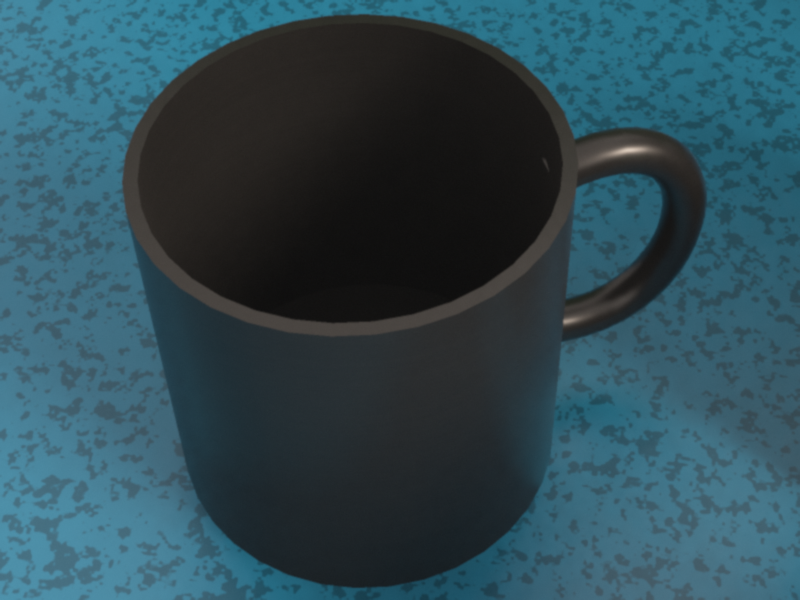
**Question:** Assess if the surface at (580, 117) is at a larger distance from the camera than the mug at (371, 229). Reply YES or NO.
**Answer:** YES

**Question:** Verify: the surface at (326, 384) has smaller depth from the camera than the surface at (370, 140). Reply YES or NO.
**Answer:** YES

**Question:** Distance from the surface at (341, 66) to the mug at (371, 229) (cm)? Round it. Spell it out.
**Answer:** five centimetres

